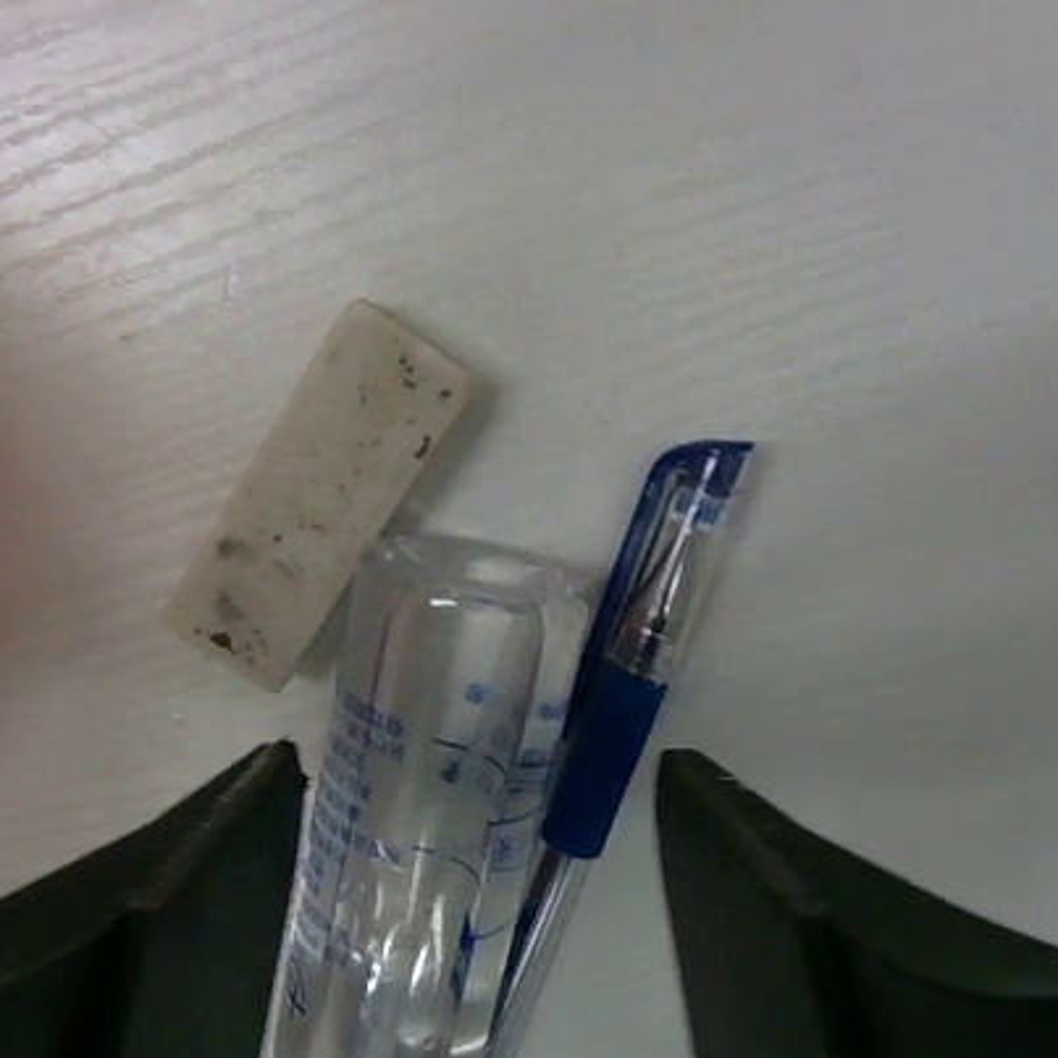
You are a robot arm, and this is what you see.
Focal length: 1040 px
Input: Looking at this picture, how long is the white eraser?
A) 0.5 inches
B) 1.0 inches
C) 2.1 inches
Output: C
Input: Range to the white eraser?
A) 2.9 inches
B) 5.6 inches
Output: B
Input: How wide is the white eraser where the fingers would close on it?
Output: 0.8 inches
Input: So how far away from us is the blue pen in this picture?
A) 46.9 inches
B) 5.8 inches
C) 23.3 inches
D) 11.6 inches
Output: B
